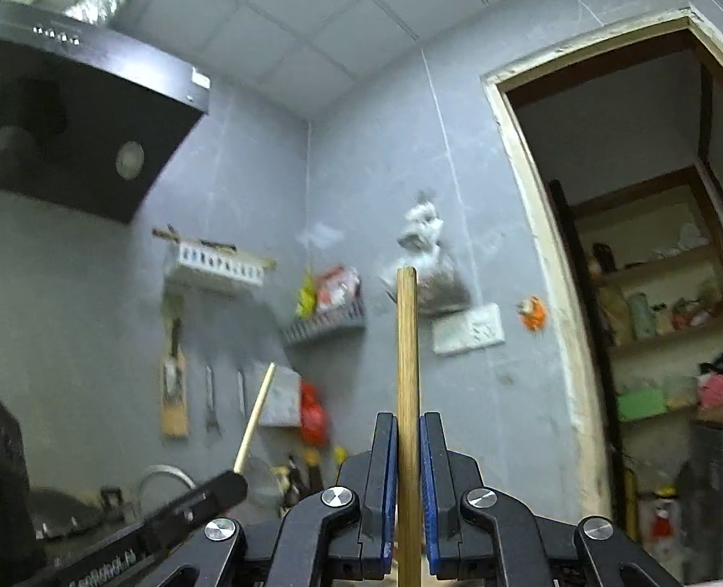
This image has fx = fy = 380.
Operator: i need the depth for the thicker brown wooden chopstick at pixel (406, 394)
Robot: Around 12.1 cm.
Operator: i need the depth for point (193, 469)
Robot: Around 77.2 cm.
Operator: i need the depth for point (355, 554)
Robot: Around 6.4 cm.
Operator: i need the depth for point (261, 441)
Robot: Around 93.9 cm.
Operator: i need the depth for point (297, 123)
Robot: Around 147.9 cm.
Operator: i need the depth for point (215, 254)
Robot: Around 88.4 cm.
